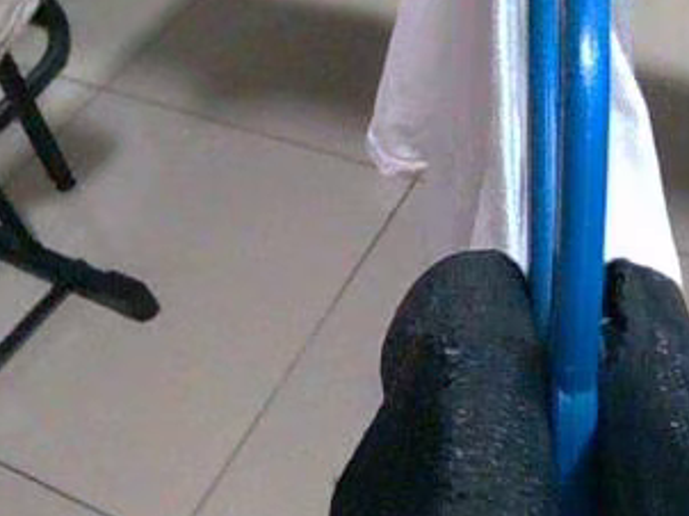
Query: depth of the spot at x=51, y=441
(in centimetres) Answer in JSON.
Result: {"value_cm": 101.7}
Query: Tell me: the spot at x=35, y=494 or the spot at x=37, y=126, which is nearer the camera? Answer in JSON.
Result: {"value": "spot at x=35, y=494"}
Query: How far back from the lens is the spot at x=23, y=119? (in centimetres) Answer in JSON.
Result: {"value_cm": 113.7}
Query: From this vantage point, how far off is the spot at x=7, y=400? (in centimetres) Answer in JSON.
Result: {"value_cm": 105.8}
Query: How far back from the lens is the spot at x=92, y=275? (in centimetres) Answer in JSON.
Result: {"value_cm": 110.9}
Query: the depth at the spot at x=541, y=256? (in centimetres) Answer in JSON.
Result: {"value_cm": 8.6}
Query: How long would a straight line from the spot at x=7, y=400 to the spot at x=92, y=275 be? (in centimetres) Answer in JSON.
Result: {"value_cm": 16.3}
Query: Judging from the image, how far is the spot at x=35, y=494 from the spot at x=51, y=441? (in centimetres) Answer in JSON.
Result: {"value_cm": 5.8}
